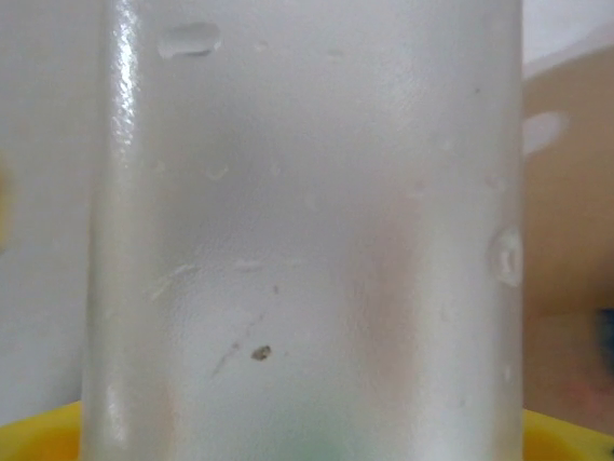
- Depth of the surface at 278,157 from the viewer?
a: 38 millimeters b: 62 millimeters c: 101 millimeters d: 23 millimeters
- b
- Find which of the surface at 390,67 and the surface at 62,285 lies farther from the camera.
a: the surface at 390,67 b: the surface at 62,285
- b
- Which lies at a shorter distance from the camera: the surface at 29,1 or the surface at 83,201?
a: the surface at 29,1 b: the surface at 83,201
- a
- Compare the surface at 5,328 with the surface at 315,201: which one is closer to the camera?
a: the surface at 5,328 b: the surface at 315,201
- b
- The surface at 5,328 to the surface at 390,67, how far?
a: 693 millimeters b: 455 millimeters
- a
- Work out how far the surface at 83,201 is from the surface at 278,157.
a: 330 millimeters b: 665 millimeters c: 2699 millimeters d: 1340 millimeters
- b
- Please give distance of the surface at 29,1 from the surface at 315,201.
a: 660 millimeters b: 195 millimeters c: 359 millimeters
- a
